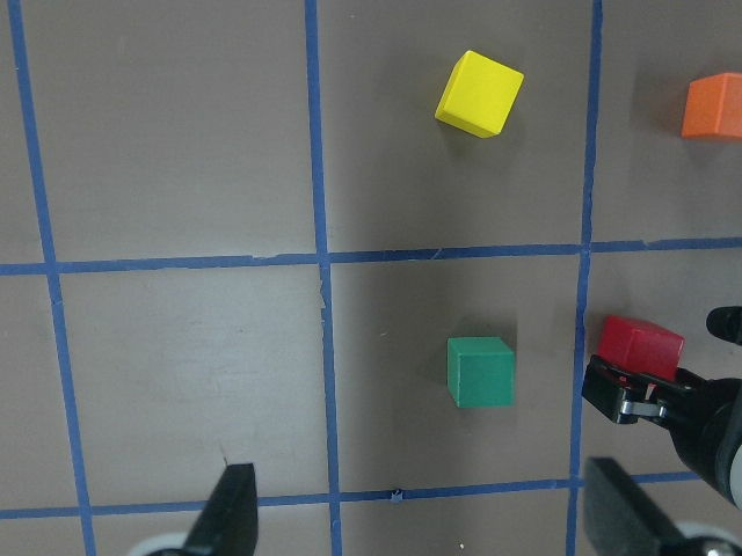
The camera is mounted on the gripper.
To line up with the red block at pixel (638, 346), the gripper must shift right.
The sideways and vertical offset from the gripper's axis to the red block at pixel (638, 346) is 21.3 centimeters right and 3.4 centimeters down.
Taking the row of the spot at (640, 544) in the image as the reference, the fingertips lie above it.
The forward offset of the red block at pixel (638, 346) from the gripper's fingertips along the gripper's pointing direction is 30.2 centimeters.
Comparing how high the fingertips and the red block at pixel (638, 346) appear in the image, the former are lower.
